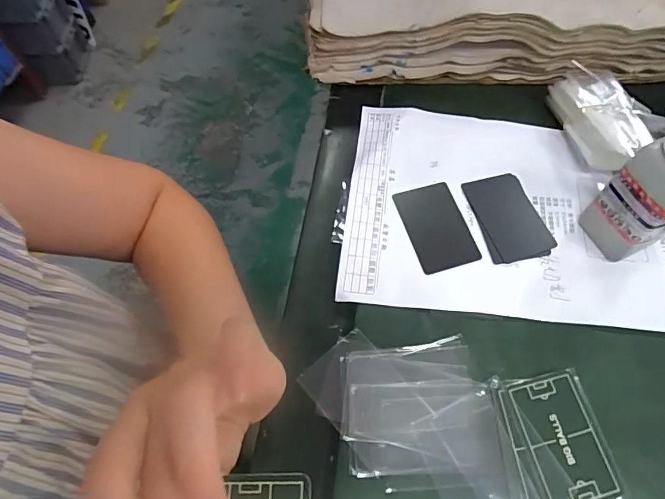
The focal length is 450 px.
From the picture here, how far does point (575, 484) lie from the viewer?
11.20 inches

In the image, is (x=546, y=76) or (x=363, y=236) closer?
(x=363, y=236)

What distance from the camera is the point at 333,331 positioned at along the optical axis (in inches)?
14.42

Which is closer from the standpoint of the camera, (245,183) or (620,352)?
(620,352)

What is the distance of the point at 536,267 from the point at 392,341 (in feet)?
0.47

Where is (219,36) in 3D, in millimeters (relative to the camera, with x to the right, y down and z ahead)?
(-408, -791, 1750)

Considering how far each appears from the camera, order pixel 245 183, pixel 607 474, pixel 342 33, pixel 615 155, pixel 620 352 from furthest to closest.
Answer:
pixel 245 183
pixel 342 33
pixel 615 155
pixel 620 352
pixel 607 474

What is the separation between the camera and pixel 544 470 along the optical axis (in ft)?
0.95

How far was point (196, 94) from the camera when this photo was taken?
1594 mm

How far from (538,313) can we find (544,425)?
8.8cm

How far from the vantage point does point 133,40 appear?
5.659 ft

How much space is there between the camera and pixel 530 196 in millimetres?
406

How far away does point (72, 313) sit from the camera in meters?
0.29

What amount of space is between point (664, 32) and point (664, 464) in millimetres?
402

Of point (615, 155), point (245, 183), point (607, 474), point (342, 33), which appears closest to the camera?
point (607, 474)

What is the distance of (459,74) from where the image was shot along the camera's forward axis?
1.537 feet

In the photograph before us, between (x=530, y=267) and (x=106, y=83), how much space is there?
63.98 inches

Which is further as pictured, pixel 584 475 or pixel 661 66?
pixel 661 66

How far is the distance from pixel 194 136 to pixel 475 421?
140.9 cm

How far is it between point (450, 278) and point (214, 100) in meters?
1.41

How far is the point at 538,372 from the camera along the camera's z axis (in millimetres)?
324

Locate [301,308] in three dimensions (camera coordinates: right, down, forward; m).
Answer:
(-0.024, 0.049, 0.383)

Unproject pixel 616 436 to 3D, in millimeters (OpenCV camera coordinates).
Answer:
(202, 133, 301)
